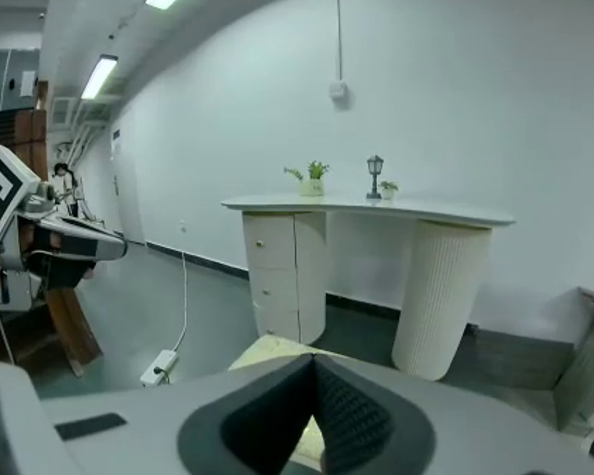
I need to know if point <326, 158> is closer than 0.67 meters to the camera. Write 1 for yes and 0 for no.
0
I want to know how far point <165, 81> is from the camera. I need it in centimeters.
185.7
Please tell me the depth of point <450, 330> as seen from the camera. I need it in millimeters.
650
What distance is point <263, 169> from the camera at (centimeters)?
147.7
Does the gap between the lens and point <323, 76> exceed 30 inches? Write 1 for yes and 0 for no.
1
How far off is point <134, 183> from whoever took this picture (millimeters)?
2625
